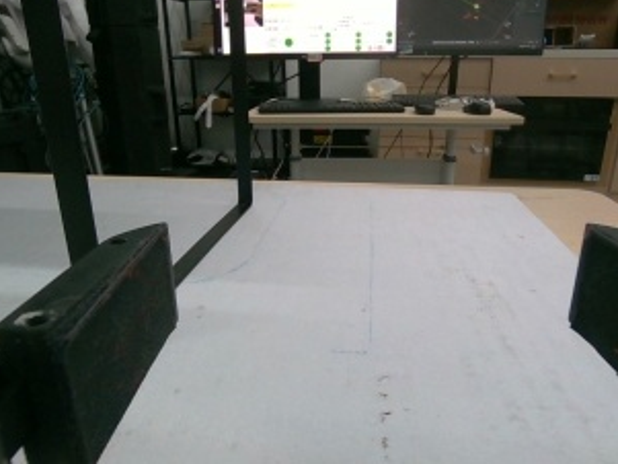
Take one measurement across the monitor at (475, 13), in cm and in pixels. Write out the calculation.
Physical size ≈ 45.8 cm
Endpoints: (399, 13), (545, 13)
Size in the image = 545 − 399 = 146 px
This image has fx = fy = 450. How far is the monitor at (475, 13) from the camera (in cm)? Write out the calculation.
Distance from the camera = focal length × physical size ÷ size in the image = 450 × 45.8 ÷ 146 = 141.2 cm
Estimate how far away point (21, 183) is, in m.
0.424
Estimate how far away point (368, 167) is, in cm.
167.9
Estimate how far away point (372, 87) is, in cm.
158.2
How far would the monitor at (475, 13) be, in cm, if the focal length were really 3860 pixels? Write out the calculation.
Distance from the camera = focal length × physical size ÷ size in the image = 3860 × 45.8 ÷ 146 = 1210.9 cm
